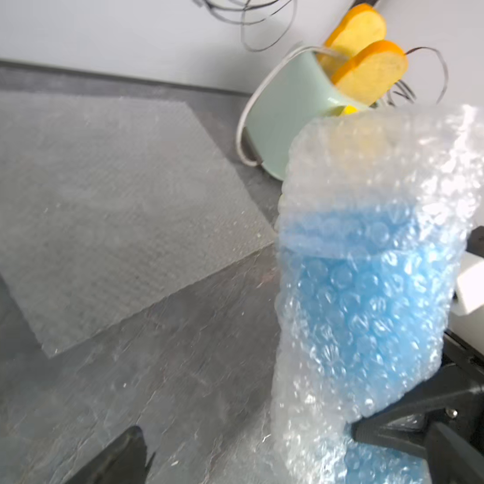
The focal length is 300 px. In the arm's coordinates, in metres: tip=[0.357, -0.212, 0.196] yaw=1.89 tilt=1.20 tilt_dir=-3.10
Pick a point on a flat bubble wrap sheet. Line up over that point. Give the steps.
Flat bubble wrap sheet: pixel (71, 196)
Going straight down, the gripper lands at: (136, 473)
Offset right in the image ≈ -0.121 m
Offset up in the image ≈ 0.208 m
Image right, in the arm's axes = (cos(yaw), sin(yaw)) = (cos(1.89), sin(1.89)) = (-0.314, 0.949)
Image up, in the arm's axes = (-sin(yaw), cos(yaw)) = (-0.949, -0.314)
Move = offset right × image right + offset up × image up = -0.121 × (-0.314, 0.949) + 0.208 × (-0.949, -0.314) = (-0.159, -0.180) m
Goal = tip + move = (0.357, -0.212) + (-0.159, -0.180) = (0.198, -0.392) m
Distance to move = √((-0.159)² + (-0.180)²) = 0.240 m
Lined up to begin with (within 0.02 m)? 0.240 ≥ 0.02, so no
